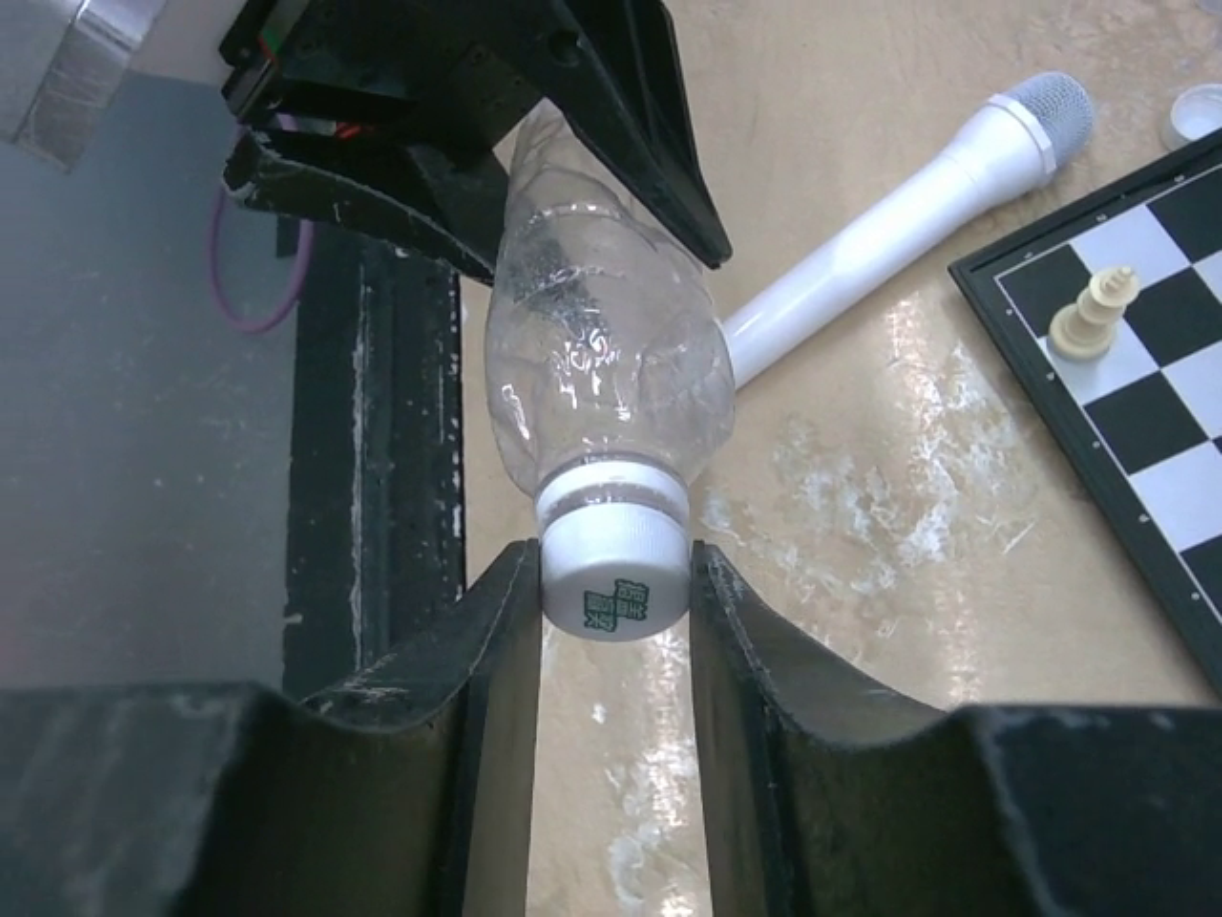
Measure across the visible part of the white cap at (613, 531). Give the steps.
Real size ≈ 3.4 cm
Edge pixels: (610, 461), (620, 640)
Size in pixels = √((620 − 610)² + (640 − 461)²) = 179 px
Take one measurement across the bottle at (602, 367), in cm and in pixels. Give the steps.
Real size ≈ 5.8 cm
Edge pixels: (488, 392), (725, 341)
Size in pixels = √((725 − 488)² + (392 − 341)²) = 242 px
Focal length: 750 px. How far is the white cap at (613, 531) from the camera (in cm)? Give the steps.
Distance from the camera = focal length × real size ÷ size in pixels = 750 × 3.4 ÷ 179 = 14.2 cm
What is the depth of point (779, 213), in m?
0.407
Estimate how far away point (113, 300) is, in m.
0.523
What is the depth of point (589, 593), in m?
0.137
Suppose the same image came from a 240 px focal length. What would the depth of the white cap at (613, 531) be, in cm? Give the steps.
Distance from the camera = focal length × real size ÷ size in pixels = 240 × 3.4 ÷ 179 = 4.6 cm
